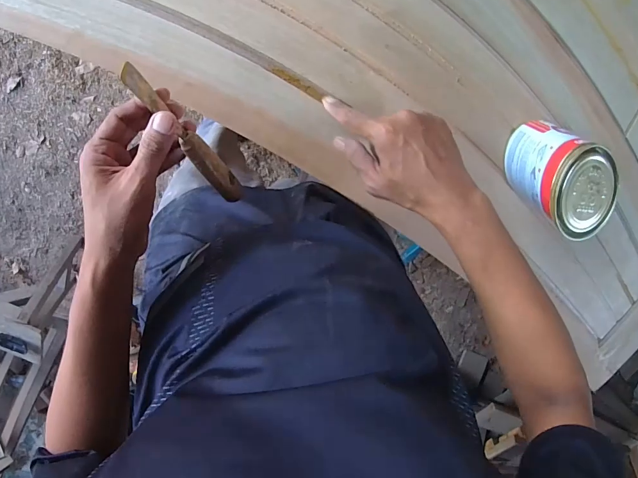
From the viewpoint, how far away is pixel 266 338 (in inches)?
11.05

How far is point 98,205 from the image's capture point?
0.880 ft

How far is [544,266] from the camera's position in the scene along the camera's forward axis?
20.82 inches

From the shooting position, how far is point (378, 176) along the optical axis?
37.2cm

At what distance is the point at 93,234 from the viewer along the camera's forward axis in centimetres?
27.3

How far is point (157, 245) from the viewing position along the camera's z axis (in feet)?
1.39

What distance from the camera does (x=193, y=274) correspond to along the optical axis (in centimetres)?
34.8

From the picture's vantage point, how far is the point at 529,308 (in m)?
0.32

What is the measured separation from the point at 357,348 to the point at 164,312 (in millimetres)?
182

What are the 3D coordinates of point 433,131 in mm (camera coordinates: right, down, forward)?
(108, -99, 346)

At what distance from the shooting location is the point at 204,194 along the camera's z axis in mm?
442

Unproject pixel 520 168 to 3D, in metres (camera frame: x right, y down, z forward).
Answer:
(0.237, -0.085, 0.411)

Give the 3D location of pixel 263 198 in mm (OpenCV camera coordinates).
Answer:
(-65, -48, 462)
